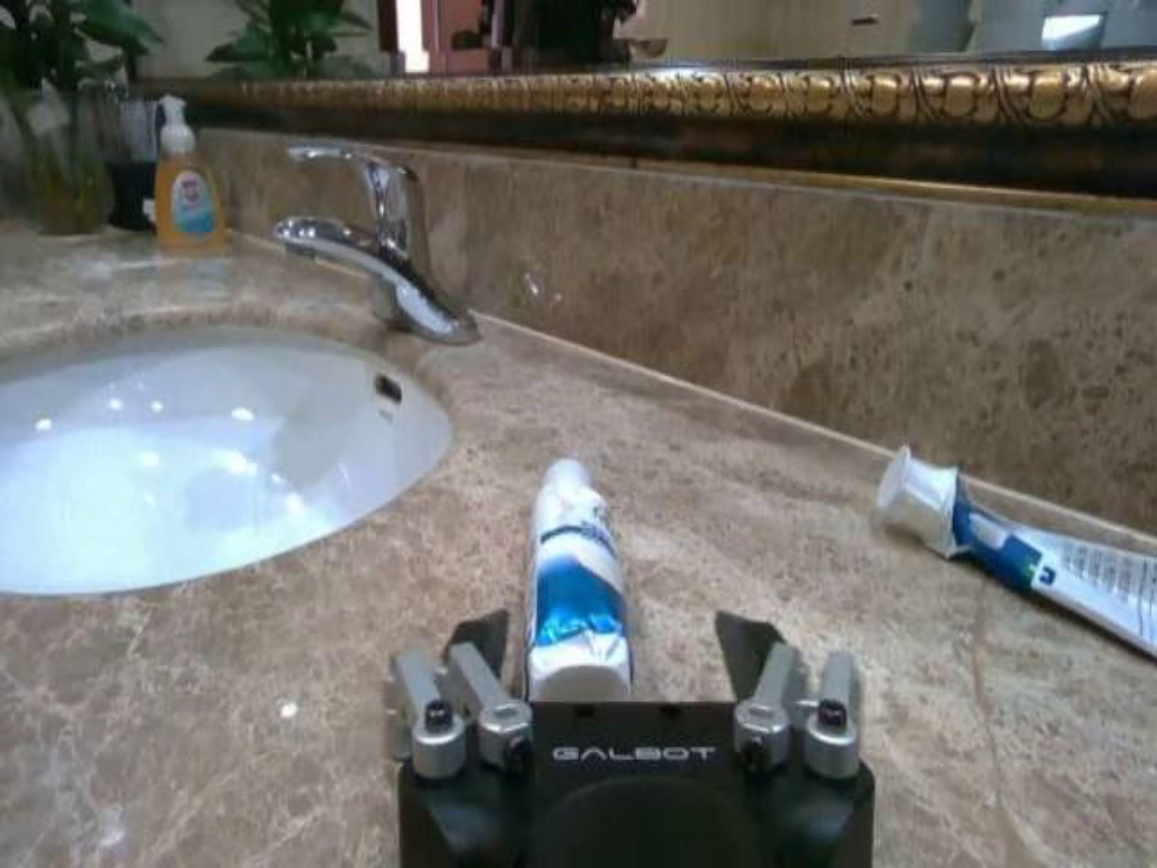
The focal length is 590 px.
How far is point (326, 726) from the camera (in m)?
0.201
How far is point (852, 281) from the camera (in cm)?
37.9
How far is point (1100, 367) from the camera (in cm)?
30.9
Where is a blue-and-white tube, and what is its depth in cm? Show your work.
Location: (573, 574)
Edges: (528, 579), (622, 579)
Size in pixels = 622 - 528 = 94 px
True size ~ 3.3 cm
Distance from the camera = focal length * true size / size in pixels = 590 * 3.3 / 94 = 20.7 cm
